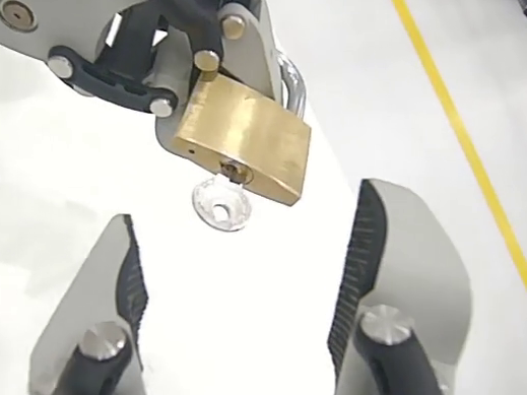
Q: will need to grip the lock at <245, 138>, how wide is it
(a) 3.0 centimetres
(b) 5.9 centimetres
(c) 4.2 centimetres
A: (a)
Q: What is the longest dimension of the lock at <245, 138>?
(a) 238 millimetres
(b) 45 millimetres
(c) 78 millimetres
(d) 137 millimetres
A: (b)
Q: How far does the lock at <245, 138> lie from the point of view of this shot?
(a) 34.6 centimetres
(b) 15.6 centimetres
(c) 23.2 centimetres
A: (b)
